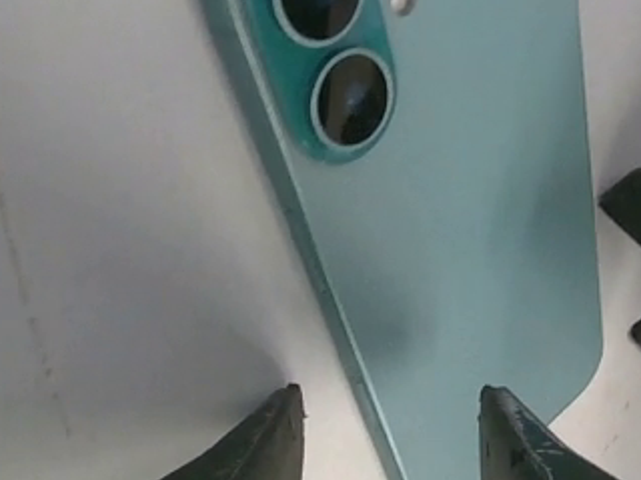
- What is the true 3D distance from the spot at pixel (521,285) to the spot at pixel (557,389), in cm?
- 4.5 centimeters
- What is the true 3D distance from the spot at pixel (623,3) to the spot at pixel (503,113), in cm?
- 4.5 centimeters
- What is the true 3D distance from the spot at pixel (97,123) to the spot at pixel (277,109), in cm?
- 2.7 centimeters
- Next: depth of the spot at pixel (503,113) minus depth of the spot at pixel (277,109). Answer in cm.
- 3.7 centimeters
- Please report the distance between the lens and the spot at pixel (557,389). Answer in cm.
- 21.1 centimeters
